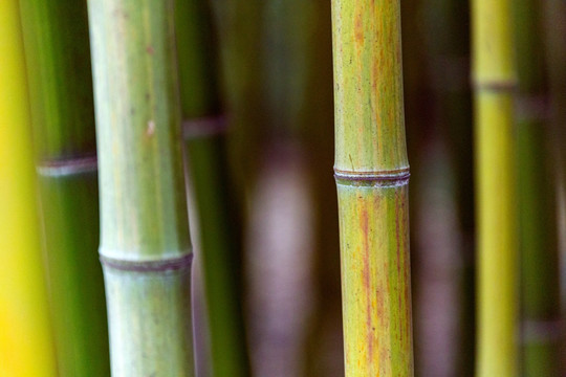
The z-distance from the camera to the dark ring on stalk at <149, 264> is 43.5cm.
In this image, the depth of the surface at <115, 256> is roughly 43.6cm.
From the viewpoint of this photo, the surface at <41, 40> is 45.8cm away.
The photo places the surface at <496, 138> at a depth of 57.5cm.
The dark ring on stalk at <149, 264> and the surface at <41, 40> sit about 11.8cm from each other.
From the lens, the surface at <161, 304> is about 44.1cm away.
